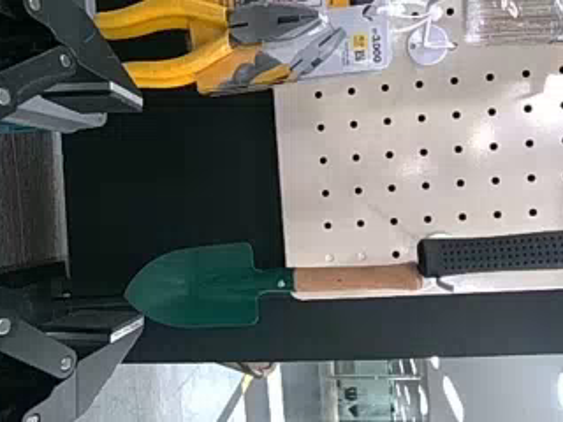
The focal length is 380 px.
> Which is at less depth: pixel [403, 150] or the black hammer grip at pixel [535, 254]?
the black hammer grip at pixel [535, 254]
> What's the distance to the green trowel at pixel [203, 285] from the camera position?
approx. 28.9 cm
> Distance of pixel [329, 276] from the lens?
approx. 26.6 cm
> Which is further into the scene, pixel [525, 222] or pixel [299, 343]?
pixel [299, 343]
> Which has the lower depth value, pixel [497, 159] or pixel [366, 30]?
pixel [366, 30]
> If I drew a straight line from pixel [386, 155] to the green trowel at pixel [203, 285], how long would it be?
approx. 18.5 cm
